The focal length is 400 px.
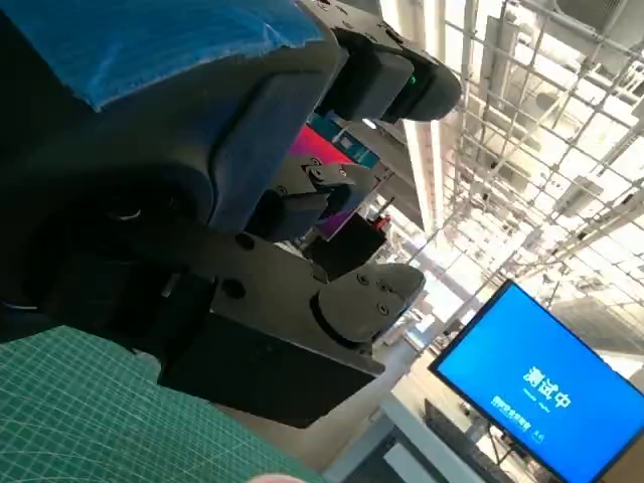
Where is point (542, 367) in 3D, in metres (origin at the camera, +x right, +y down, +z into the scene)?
(0.596, 0.332, 1.049)

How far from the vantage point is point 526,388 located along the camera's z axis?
1.043 metres

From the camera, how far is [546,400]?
3.395 ft

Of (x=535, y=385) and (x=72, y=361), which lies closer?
(x=72, y=361)

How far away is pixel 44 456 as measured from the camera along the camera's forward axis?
0.882ft

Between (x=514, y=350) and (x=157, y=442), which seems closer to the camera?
(x=157, y=442)

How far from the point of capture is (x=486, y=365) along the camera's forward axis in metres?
1.052

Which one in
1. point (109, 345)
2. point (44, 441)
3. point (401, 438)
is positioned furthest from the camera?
point (401, 438)

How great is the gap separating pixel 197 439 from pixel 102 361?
12.3 cm

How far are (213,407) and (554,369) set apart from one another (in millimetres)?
962

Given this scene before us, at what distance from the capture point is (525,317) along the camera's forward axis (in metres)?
1.070

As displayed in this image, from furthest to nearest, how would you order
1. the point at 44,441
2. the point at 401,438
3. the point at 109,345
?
1. the point at 401,438
2. the point at 109,345
3. the point at 44,441

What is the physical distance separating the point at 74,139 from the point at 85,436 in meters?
0.337

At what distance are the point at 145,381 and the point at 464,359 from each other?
87.4 cm

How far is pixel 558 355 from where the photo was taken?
1053 mm

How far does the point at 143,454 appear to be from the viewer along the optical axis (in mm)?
333

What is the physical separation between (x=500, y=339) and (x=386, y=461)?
1.430 feet

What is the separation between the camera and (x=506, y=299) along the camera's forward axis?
107.6 centimetres

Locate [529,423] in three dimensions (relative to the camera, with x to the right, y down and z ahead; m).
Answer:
(0.551, 0.472, 1.030)

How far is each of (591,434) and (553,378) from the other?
0.157m

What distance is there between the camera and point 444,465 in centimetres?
90.8

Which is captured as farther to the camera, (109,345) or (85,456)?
(109,345)

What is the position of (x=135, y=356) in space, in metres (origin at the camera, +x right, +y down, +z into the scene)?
(-0.204, 0.124, 0.431)
